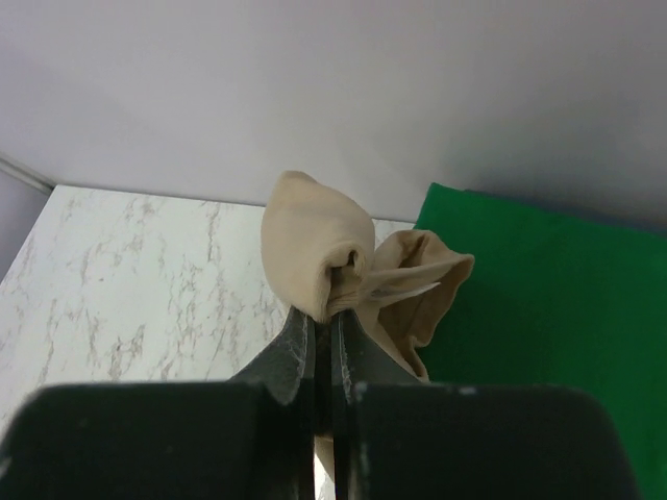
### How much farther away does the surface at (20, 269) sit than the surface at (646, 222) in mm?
447 millimeters

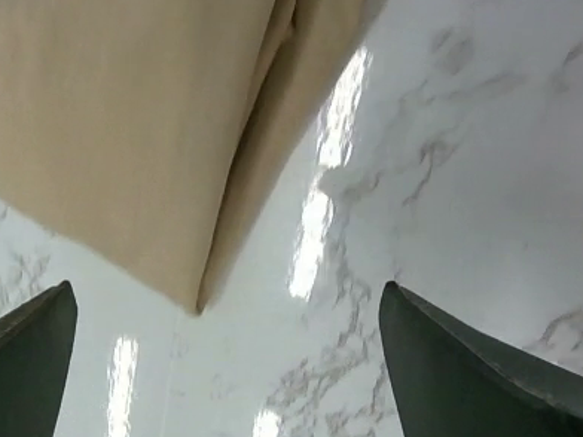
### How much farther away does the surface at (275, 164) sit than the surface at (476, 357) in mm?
113 millimeters

